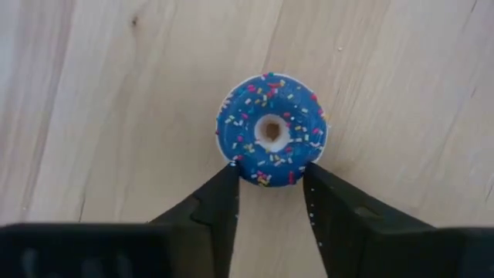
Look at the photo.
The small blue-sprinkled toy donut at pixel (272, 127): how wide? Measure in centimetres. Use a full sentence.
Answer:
The small blue-sprinkled toy donut at pixel (272, 127) is roughly 4 cm across.
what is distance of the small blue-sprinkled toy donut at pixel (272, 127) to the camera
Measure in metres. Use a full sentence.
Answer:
The small blue-sprinkled toy donut at pixel (272, 127) has a depth from the camera of 0.10 m.
